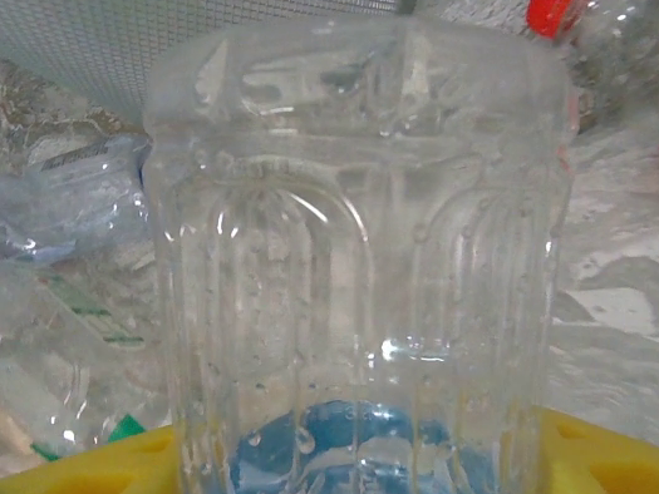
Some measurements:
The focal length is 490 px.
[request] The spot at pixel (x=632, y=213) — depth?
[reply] Approximately 21.7 cm.
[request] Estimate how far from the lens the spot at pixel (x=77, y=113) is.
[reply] Approximately 33.8 cm.
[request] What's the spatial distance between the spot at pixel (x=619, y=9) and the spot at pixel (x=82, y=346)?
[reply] Approximately 31.3 cm.
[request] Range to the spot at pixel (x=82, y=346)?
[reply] Approximately 24.4 cm.
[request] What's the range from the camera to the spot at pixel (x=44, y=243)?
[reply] Approximately 28.0 cm.
